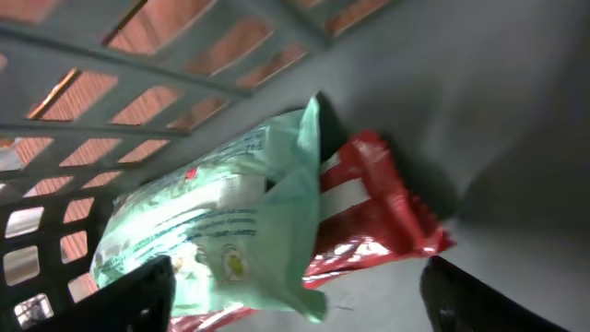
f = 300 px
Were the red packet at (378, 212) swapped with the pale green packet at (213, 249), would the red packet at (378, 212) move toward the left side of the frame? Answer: Yes
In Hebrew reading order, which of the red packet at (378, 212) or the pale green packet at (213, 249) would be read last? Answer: The pale green packet
